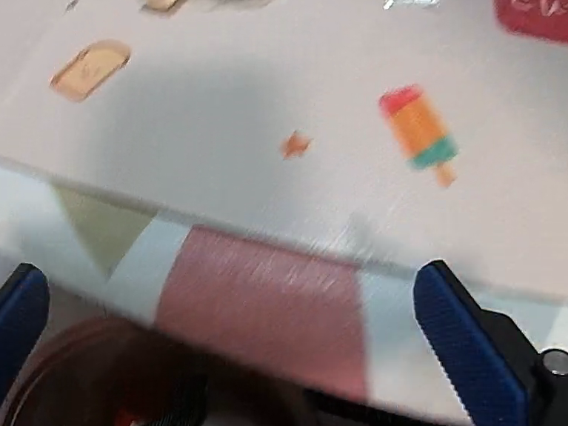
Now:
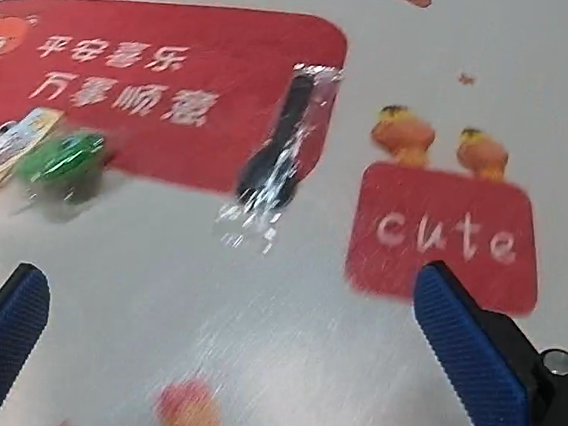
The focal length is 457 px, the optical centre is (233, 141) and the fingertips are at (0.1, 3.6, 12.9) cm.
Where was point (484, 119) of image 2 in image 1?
out of view
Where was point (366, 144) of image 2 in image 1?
out of view
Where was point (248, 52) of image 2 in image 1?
out of view
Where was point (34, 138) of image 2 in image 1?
out of view
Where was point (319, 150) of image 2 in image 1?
out of view
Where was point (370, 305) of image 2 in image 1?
[523, 41]
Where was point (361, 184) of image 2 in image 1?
out of view
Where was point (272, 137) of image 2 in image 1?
out of view
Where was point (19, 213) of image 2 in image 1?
[211, 9]
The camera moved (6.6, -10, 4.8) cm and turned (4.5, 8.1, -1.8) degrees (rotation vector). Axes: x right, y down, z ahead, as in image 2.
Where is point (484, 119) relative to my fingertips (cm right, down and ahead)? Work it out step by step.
In image 1: out of view, so can't triangulate
Estimated depth: about 24.6 cm
Right of the camera: about 15.2 cm
Down from the camera: about -1.3 cm
From the fingertips = (right, down, depth) - fingertips = (15.2, -1.3, 24.6) - (0.1, 3.6, 12.9) = (15.1, -4.9, 11.7) cm
If I closed now, would that point be between the fingertips? no
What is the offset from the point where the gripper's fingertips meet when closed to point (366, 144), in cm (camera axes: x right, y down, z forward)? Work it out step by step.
In image 1: out of view, so can't triangulate
Estimated depth: about 24.2 cm
Right of the camera: about 7.3 cm
Down from the camera: about 0.2 cm
From the fingertips = (right, down, depth) - fingertips = (7.3, 0.2, 24.2) - (0.1, 3.6, 12.9) = (7.2, -3.4, 11.3) cm
If I closed now, would that point be between the fingertips? no
